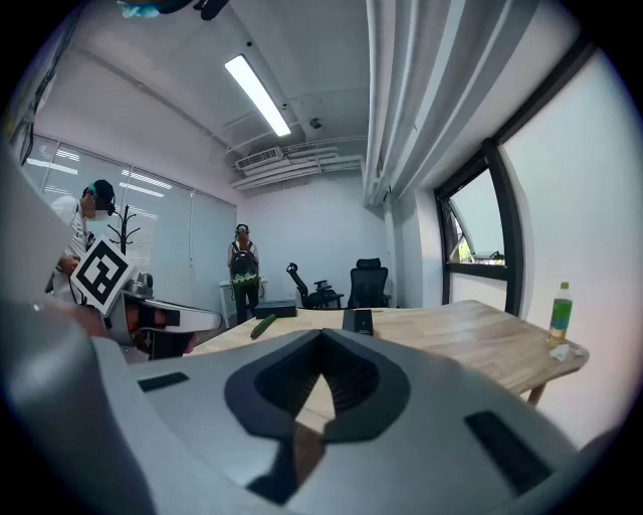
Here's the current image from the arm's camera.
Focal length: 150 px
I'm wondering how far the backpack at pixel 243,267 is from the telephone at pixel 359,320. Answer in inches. 61.8 inches
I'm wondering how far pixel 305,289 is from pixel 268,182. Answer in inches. 86.2 inches
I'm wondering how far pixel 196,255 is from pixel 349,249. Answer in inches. 103.1 inches
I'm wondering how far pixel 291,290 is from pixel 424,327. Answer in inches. 102.0 inches
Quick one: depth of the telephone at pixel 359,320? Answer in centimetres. 55.3 centimetres
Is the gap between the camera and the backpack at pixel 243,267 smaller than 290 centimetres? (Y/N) Y
